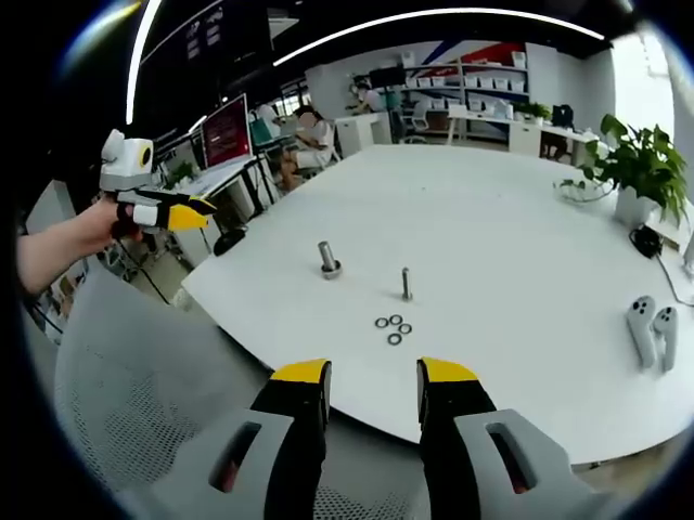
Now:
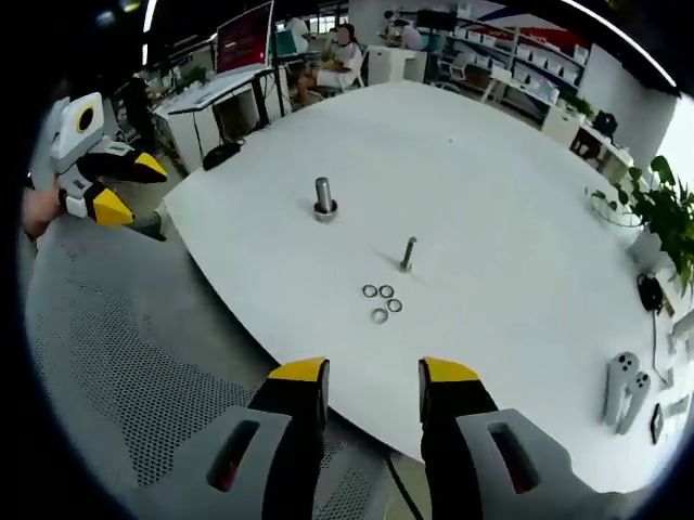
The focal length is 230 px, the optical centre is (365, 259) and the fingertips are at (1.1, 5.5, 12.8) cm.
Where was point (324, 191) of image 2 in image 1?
[327, 252]
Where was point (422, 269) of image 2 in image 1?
[423, 295]
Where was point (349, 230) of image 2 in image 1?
[354, 280]
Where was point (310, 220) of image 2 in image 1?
[319, 280]
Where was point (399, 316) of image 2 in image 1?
[411, 336]
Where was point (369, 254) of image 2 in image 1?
[374, 294]
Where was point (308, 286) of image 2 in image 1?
[328, 330]
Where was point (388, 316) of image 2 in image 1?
[402, 338]
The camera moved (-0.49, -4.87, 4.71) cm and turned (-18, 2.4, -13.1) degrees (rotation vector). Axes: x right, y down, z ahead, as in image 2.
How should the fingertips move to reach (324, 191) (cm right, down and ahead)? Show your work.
Same point in image 1: (327, 252)
Lens distortion: too large to triangulate
Depth ≈ 30.0 cm
Right of the camera ≈ -5.5 cm
Down from the camera ≈ -9.4 cm
From the fingertips = (right, down, depth) − fingertips = (-5.5, -9.4, 30.0) − (1.1, 5.5, 12.8) = (-6.6, -14.9, 17.2) cm
Would the fingertips close on that exact spot? no
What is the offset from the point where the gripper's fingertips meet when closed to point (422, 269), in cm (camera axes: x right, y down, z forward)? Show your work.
Same point in image 1: (423, 295)
Lens distortion: small
Without the rotation = (423, 295) rotated by (18, -2.4, 13.1) degrees = (411, 234)
Disparity in y = 234 − 269 = -35 px
Pixels from centre = 234 − 259 = -25 px
Depth = (focal length × move down − pixels from centre × move ahead) ÷ disparity = (230 × (-4.87) − (-25) × 4.71) ÷ (-35) = (-1120.1 − (-117.75)) ÷ (-35) = -1002.35 ÷ (-35) = 28.6 cm
Right of the camera ≈ 7.3 cm
Down from the camera ≈ 1.2 cm
From the fingertips = (right, down, depth) − fingertips = (7.3, 1.2, 28.6) − (1.1, 5.5, 12.8) = (6.2, -4.3, 15.8) cm
Would the fingertips close on that exact spot? no
